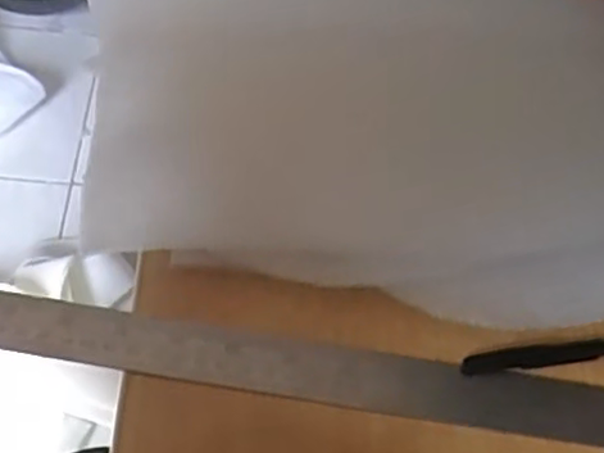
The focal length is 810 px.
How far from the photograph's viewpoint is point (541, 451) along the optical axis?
0.354 m

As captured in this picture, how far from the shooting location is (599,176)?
1.348ft

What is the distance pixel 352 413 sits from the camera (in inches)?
13.81

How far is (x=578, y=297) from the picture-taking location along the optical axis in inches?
15.44

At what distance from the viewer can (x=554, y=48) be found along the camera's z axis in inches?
18.14

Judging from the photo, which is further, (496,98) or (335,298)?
(496,98)

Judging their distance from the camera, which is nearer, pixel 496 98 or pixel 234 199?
pixel 234 199

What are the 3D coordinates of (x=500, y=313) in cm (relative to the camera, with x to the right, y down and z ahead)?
(9.1, 4.0, 38.5)

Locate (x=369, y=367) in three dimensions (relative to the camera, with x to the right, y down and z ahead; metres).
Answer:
(0.030, 0.063, 0.364)

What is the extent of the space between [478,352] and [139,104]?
20.2 cm

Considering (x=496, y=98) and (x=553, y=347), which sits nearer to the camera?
(x=553, y=347)

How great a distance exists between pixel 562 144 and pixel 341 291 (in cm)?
13.9

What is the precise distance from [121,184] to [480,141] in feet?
0.579

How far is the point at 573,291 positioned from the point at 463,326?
56mm

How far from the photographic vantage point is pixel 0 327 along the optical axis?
347 millimetres

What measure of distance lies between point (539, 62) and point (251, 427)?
0.823ft

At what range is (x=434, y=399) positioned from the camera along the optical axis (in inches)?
14.18

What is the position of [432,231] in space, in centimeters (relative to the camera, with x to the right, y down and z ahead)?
(5.9, 0.3, 37.9)

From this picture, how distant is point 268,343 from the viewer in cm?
36.4

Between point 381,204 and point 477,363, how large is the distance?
3.29 inches

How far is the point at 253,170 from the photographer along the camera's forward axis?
15.05 inches
